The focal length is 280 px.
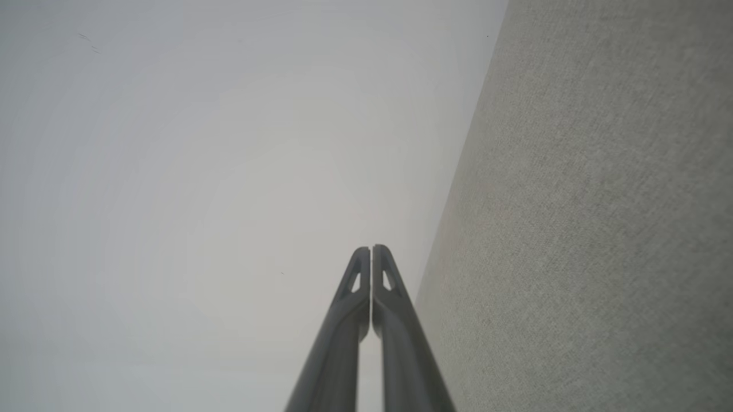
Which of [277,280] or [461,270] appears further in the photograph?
[277,280]

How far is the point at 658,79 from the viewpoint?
0.13m

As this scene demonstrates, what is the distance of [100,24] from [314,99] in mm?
350

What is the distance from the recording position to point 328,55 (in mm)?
478

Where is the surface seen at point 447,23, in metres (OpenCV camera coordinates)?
(0.139, -0.310, 0.479)

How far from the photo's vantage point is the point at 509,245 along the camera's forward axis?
239 mm

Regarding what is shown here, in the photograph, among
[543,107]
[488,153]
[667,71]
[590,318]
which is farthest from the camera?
[488,153]

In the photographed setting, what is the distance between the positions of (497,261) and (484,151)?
0.408 feet

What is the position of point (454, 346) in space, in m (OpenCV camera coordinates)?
(0.103, 0.164, 0.326)

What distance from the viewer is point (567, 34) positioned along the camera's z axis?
19.7 centimetres

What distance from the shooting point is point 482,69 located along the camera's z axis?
1.682ft

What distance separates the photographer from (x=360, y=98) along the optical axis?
0.51 meters

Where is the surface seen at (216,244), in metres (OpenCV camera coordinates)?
(-0.326, 0.087, 0.620)

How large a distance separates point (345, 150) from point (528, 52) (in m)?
0.35

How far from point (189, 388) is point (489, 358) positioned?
90.9cm

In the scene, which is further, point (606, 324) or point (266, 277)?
point (266, 277)

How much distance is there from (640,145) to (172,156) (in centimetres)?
64.1

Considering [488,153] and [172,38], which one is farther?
[172,38]

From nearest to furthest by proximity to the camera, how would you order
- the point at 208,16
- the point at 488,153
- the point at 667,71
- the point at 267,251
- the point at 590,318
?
the point at 667,71, the point at 590,318, the point at 488,153, the point at 208,16, the point at 267,251

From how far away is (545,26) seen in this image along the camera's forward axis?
0.23 m

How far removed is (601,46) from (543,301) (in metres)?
0.17

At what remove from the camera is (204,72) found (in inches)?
18.51

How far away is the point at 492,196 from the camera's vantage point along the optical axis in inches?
11.01
